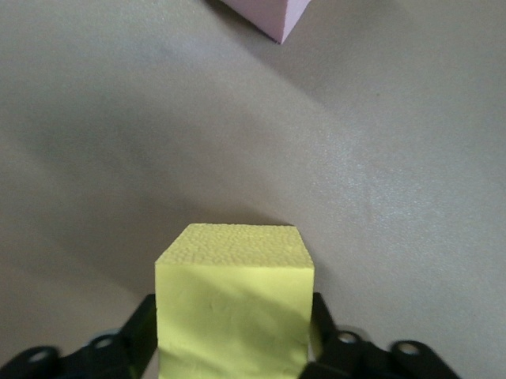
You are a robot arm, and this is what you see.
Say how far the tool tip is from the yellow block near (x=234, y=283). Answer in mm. 60 mm.
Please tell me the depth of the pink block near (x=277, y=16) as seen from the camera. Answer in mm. 129 mm.
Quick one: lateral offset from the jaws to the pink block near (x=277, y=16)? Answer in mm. Right: 20 mm.
